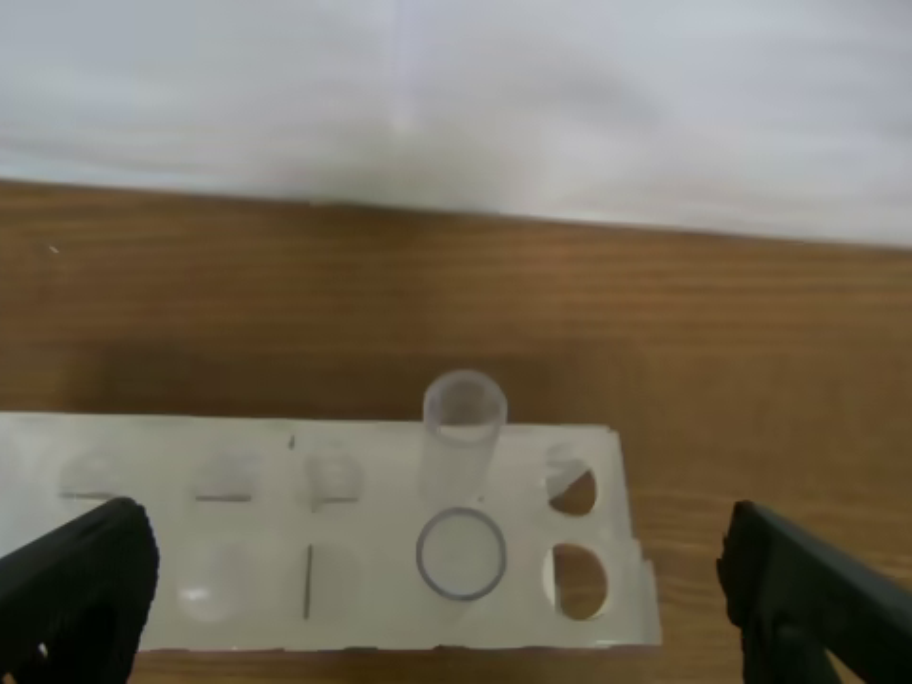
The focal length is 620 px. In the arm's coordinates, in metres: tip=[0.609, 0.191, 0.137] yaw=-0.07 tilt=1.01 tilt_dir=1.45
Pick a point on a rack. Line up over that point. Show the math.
Rack: at (268, 532)
Going straight down, the gripper lands at: (415, 592)
Gap right in the picture ≈ -0.037 m
Gap up in the picture ≈ 0.012 m
Picture right, in the arm's axes = (cos(yaw), sin(yaw)) = (cos(-0.07), sin(-0.07)) = (0.998, -0.070)
Picture up, in the arm's axes = (-sin(yaw), cos(yaw)) = (0.070, 0.998)
Move = gap right × picture right + gap up × picture up = -0.037 × (0.998, -0.070) + 0.012 × (0.070, 0.998) = (-0.036, 0.015) m
New position = tip + move = (0.609, 0.191) + (-0.036, 0.015) = (0.573, 0.206) m
Distance to move = √((-0.036)² + 0.015²) = 0.039 m
Lined up before the move (within 0.02 m)? 0.039 ≥ 0.02, so no
